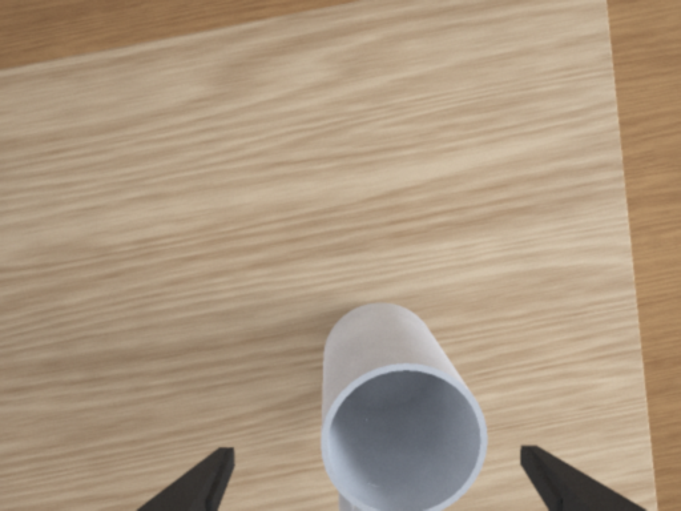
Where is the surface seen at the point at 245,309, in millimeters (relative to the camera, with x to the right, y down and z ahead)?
(-61, 35, 325)

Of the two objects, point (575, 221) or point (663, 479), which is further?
point (663, 479)

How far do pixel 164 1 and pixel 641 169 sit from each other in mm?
1092

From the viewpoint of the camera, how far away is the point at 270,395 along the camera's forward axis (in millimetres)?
334

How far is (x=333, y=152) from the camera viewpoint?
312 millimetres

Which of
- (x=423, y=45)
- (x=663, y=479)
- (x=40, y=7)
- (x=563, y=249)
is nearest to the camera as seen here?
(x=423, y=45)

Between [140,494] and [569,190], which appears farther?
[140,494]

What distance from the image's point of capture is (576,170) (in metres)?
0.317

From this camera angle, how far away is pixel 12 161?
309 mm

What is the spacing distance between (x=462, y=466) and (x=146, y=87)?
27.4cm

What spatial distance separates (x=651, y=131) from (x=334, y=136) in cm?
107.2

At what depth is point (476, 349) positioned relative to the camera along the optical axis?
13.10 inches

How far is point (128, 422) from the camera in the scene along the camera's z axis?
0.335 m

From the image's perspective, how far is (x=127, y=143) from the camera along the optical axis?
30.8 centimetres

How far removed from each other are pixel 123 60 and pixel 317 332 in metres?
0.204

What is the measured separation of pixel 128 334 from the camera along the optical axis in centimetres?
32.6

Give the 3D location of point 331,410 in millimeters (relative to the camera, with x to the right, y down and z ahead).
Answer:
(-4, 68, 220)
